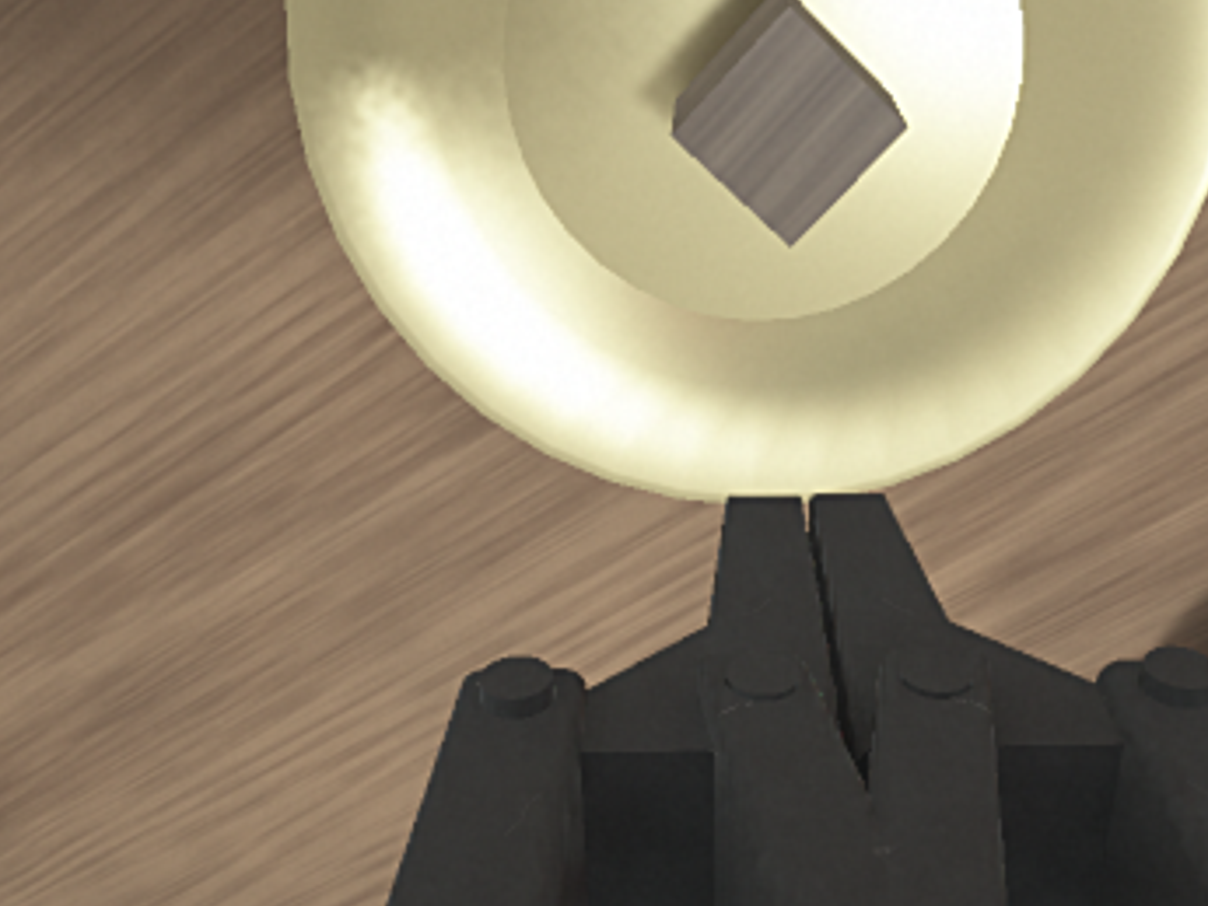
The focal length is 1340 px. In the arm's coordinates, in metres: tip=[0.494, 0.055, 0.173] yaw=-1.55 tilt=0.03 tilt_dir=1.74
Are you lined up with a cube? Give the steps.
Cube: at (786, 117)
Going straight down, the gripper lands at: (753, 108)
Offset right in the image ~ 0.007 m
Offset up in the image ~ -0.001 m
Image right, in the arm's axes = (cos(yaw), sin(yaw)) = (cos(-1.55), sin(-1.55)) = (0.021, -1.000)
Image up, in the arm's axes = (-sin(yaw), cos(yaw)) = (1.000, 0.021)
Move = offset right * image right + offset up * image up = 0.007 * (0.021, -1.000) + (-0.001) * (1.000, 0.021) = (-0.001, -0.007) m
New position = tip + move = (0.494, 0.055) + (-0.001, -0.007) = (0.493, 0.048) m
Distance to move = sqrt((-0.001)**2 + (-0.007)**2) = 0.007 m
Lined up (within 0.02 m)? 0.007 < 0.02, so yes
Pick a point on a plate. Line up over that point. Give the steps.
Plate: at (632, 271)
Going straight down, the gripper lands at: (753, 108)
Offset right in the image ~ -0.028 m
Offset up in the image ~ -0.046 m
Image right, in the arm's axes = (cos(yaw), sin(yaw)) = (cos(-1.55), sin(-1.55)) = (0.021, -1.000)
Image up, in the arm's axes = (-sin(yaw), cos(yaw)) = (1.000, 0.021)
Move = offset right * image right + offset up * image up = -0.028 * (0.021, -1.000) + (-0.046) * (1.000, 0.021) = (-0.047, 0.027) m
New position = tip + move = (0.494, 0.055) + (-0.047, 0.027) = (0.447, 0.082) m
Distance to move = sqrt((-0.047)**2 + 0.027**2) = 0.054 m
Lined up before moving (within 0.02 m)? 0.054 >= 0.02, so no
